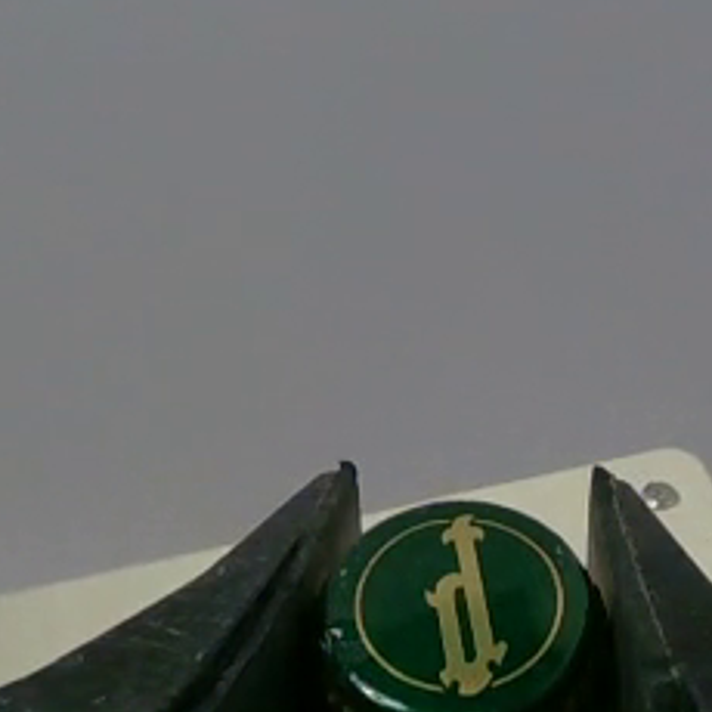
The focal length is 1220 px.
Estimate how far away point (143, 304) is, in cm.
55.7
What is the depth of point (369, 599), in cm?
10.1
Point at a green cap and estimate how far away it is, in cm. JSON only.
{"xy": [459, 608], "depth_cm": 10.0}
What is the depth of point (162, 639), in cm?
9.0
